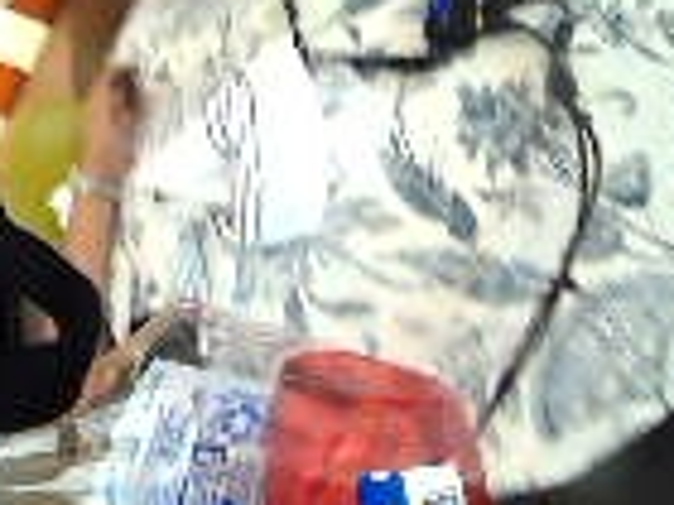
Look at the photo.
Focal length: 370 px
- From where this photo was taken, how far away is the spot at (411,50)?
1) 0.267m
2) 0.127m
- 1
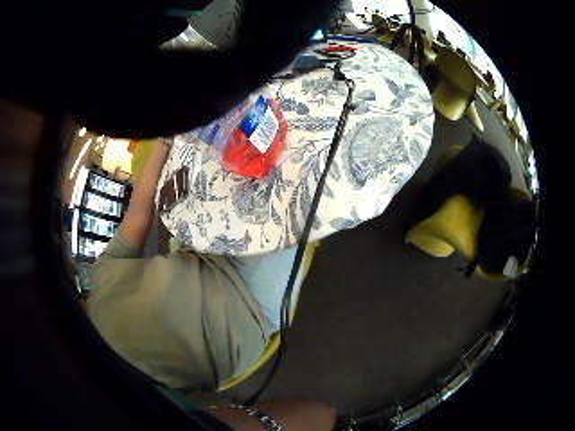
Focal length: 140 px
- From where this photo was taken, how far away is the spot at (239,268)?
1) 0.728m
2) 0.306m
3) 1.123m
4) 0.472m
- 2
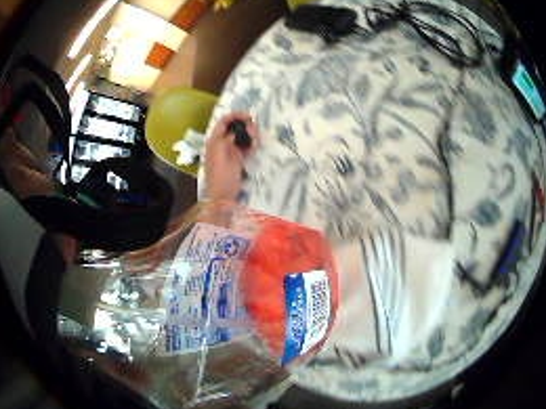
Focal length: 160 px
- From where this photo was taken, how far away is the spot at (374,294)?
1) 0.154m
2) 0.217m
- 1
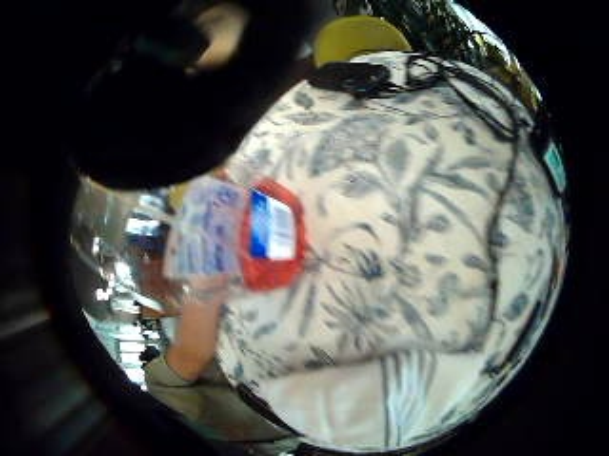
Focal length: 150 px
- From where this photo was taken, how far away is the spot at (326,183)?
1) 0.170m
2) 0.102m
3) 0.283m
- 1
